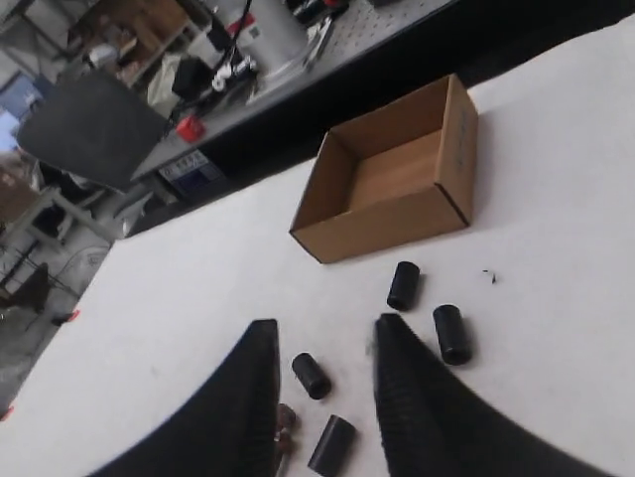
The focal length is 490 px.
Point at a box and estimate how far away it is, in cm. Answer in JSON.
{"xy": [383, 225], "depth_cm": 39.2}
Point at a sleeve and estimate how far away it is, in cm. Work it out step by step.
Location: (312, 375)
Opposite edges: (297, 355), (325, 396)
Size in pixels = √((325 - 297)² + (396 - 355)²) = 50 px
Actual size ≈ 3.5 cm
Distance = focal length × actual size / size in pixels = 490 × 3.5 / 50 = 34.3 cm
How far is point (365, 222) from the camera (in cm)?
39.6
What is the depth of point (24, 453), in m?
0.54
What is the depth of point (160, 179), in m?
0.96
